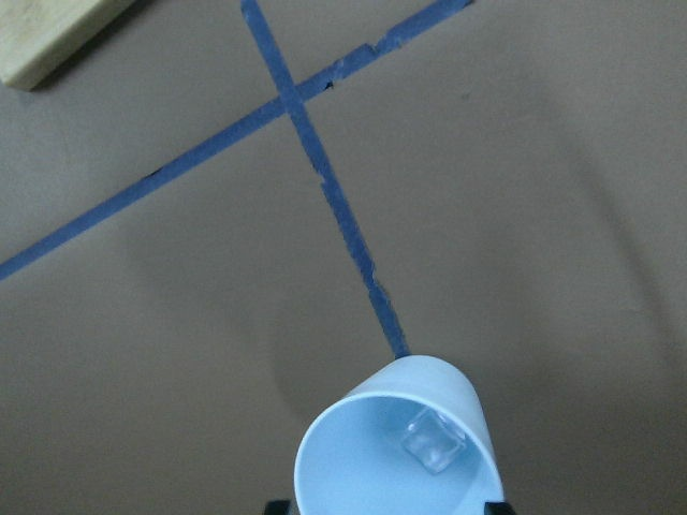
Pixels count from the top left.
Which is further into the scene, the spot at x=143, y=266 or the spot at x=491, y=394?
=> The spot at x=143, y=266 is the farther one.
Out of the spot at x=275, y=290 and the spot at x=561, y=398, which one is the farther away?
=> The spot at x=275, y=290 sits farther back.
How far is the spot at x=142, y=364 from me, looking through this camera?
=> Estimated at 30.7 cm.
